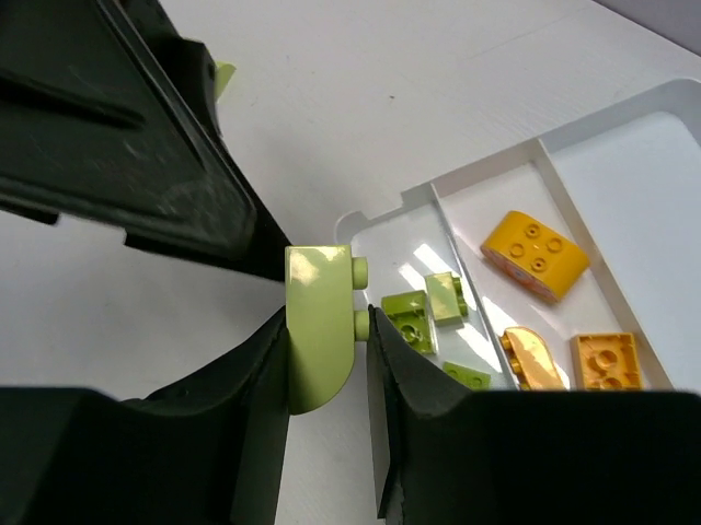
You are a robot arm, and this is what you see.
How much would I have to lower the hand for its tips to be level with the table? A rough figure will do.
The tips are 18 cm up.

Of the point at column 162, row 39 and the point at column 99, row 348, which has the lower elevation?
The point at column 99, row 348 is lower.

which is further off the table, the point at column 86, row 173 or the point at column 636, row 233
It's the point at column 86, row 173.

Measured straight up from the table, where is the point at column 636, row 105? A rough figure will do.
It's 2 cm up.

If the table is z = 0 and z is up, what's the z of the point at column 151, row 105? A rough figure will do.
Its height is 25 cm.

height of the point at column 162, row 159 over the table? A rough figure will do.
Its height is 25 cm.

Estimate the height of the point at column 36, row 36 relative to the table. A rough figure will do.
Its height is 27 cm.

